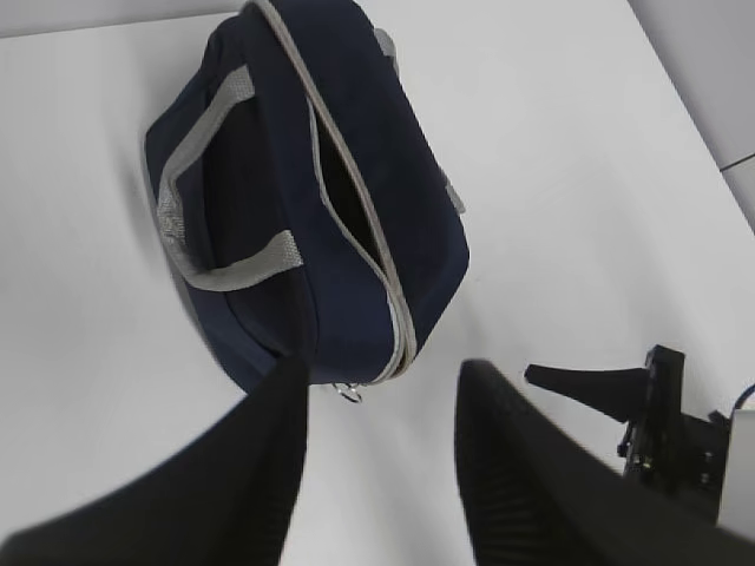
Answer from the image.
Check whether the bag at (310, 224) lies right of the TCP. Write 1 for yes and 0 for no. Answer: 0
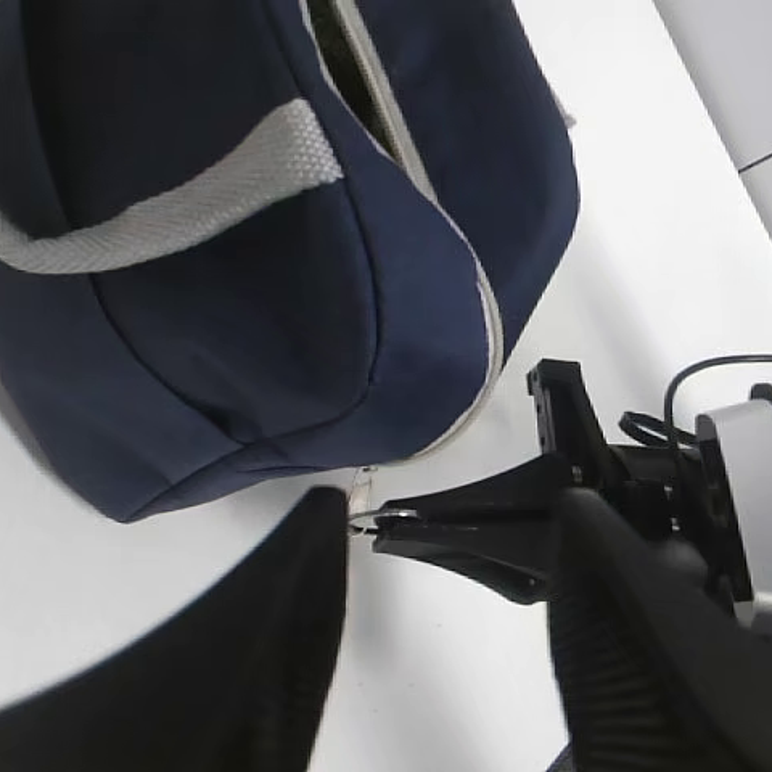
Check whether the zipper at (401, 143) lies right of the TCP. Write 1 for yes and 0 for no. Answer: 0
